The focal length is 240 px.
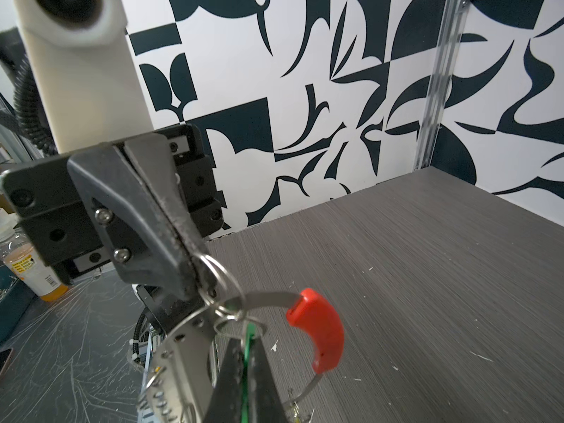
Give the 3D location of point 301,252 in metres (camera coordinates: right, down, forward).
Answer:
(0.041, 0.092, 0.568)

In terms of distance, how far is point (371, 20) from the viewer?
1.943ft

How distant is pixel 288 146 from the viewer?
26.27 inches

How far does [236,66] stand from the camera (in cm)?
52.4

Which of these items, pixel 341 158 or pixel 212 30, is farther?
pixel 341 158

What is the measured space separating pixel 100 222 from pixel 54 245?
1.32 inches

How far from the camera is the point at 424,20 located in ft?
2.10

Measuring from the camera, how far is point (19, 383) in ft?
1.20

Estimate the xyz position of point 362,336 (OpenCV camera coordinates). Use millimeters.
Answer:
(128, 192, 411)

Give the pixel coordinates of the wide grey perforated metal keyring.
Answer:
(179, 348)

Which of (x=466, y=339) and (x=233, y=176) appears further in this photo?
(x=233, y=176)

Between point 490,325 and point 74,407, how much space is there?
671 millimetres

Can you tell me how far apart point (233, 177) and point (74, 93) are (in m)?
0.56

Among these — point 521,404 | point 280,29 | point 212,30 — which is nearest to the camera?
point 521,404

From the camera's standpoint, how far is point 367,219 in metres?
0.64

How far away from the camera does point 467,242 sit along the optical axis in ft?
1.80

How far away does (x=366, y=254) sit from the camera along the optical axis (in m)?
0.55

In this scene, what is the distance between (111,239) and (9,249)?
620 mm

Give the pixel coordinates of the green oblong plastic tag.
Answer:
(245, 384)
